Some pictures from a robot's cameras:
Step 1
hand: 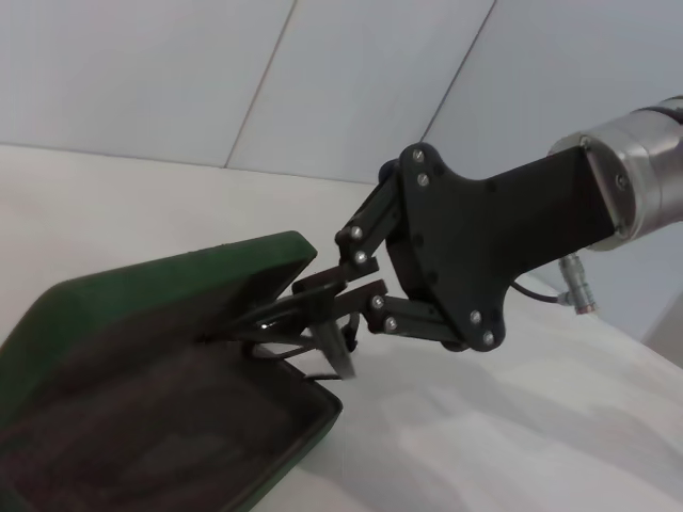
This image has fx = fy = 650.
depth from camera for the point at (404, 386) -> ~40.5 centimetres
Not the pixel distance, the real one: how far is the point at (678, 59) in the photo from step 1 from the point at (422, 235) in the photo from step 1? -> ~65.8 centimetres
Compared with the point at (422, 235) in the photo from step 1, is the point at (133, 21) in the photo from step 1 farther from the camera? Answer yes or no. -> yes
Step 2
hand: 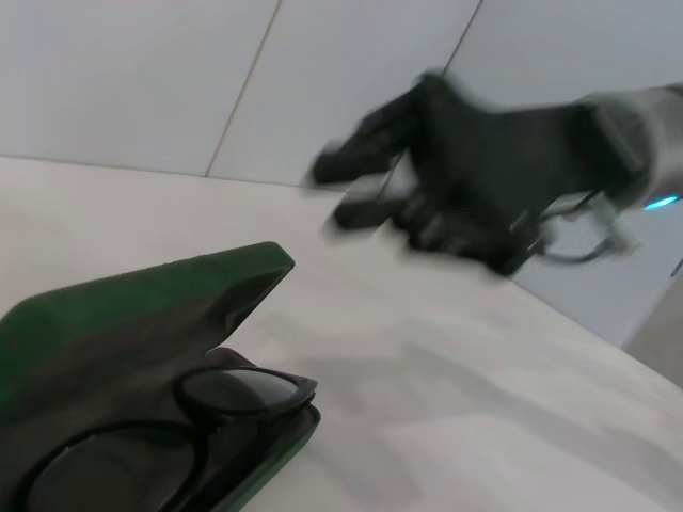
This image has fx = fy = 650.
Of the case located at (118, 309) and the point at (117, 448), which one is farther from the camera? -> the point at (117, 448)
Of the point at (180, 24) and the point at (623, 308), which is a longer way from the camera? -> the point at (623, 308)
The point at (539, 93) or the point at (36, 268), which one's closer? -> the point at (36, 268)
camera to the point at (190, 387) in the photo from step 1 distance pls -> ~28.0 centimetres
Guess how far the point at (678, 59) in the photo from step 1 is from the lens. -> ~75.3 centimetres
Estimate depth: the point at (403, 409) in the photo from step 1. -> ~37.9 centimetres
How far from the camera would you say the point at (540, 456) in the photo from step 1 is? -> ~40.8 centimetres
